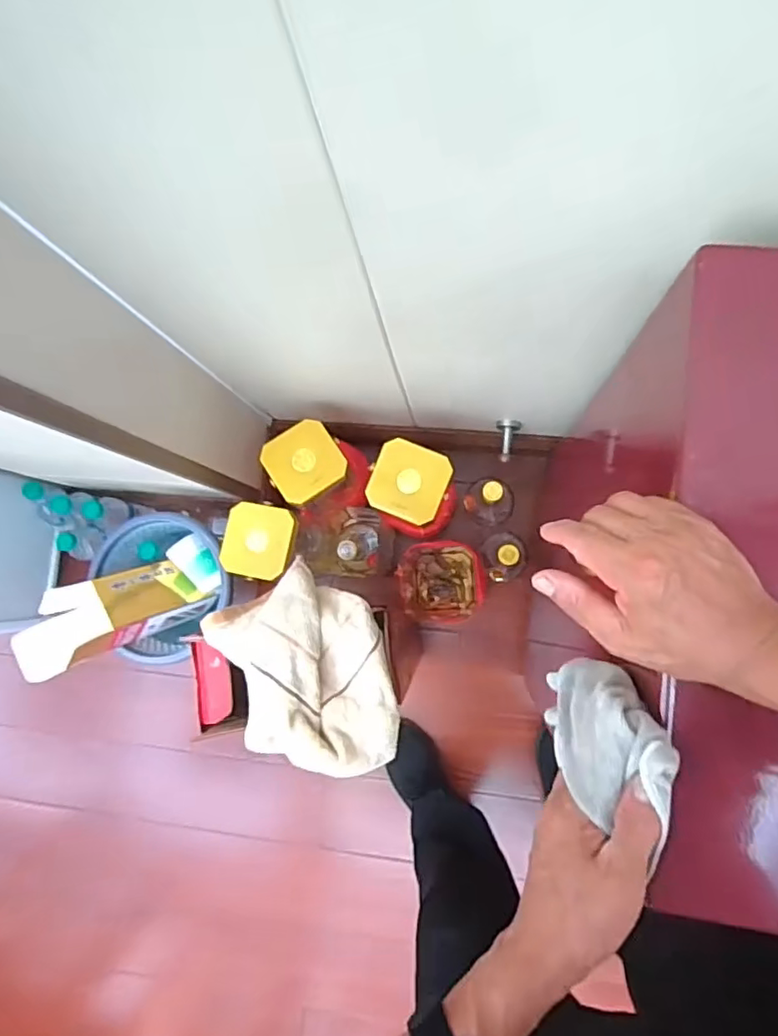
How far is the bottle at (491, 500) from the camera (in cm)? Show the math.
Edges: (463, 502), (514, 502)
Physical size ≈ 8.9 cm
Size in the image = 514 - 463 = 51 px
Focal length ≈ 590 px
Depth = focal length · physical size / size in the image = 590 · 8.9 / 51 = 103.0 cm
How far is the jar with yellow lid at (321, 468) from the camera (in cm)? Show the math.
Edges: (263, 468), (369, 469)
Physical size ≈ 18.9 cm
Size in the image = √((369 - 263)² + (469 - 468)²) = 106 px
Depth = focal length · physical size / size in the image = 590 · 18.9 / 106 = 105.2 cm
